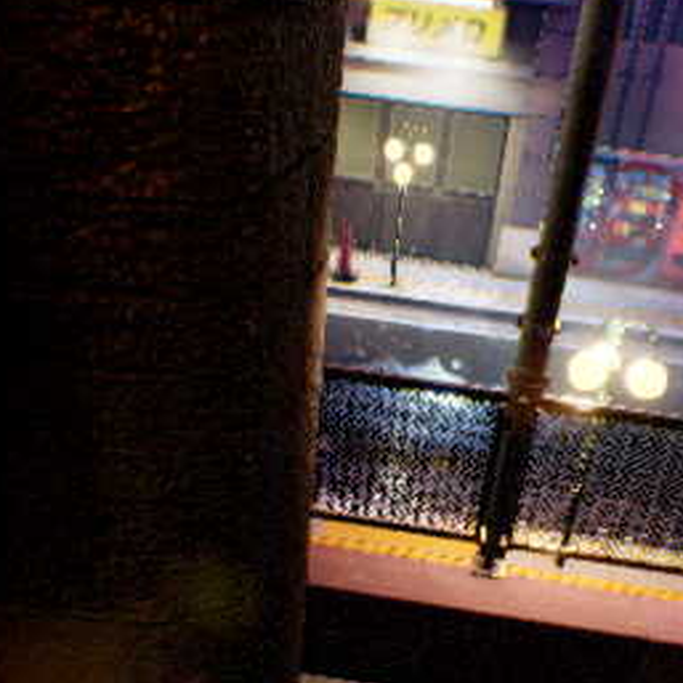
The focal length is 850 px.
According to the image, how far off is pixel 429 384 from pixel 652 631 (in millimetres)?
2168

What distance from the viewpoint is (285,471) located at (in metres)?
2.89

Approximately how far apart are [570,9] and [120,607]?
12334 millimetres

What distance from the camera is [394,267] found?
554 inches

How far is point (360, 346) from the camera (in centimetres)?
1238

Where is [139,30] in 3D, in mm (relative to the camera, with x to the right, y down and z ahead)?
(-394, -597, 1873)

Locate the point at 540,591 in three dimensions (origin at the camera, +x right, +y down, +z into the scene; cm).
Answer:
(136, 171, 549)

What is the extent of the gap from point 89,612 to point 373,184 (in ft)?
43.8

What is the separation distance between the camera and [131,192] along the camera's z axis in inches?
78.2

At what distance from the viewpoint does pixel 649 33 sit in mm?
20553

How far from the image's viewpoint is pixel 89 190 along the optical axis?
1.99 meters

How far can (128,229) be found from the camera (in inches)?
79.4

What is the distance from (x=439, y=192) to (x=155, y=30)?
1354cm

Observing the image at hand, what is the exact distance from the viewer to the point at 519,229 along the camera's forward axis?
14.9 meters

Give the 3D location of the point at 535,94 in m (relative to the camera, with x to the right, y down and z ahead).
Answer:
(3.12, -3.74, 14.16)

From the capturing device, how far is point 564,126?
15.7 ft
